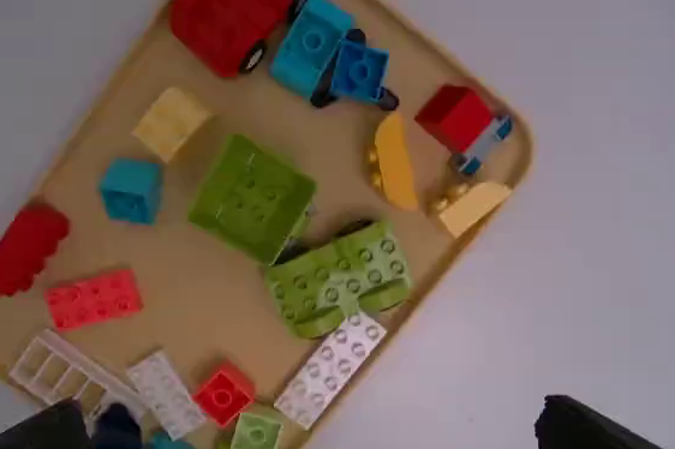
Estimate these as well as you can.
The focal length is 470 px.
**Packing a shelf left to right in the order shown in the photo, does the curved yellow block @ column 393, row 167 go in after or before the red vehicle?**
After

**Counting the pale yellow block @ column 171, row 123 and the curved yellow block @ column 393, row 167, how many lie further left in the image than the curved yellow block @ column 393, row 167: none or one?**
One

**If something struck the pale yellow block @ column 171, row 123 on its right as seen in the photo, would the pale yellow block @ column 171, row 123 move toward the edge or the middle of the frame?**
The edge

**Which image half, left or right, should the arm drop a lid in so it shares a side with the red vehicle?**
Left

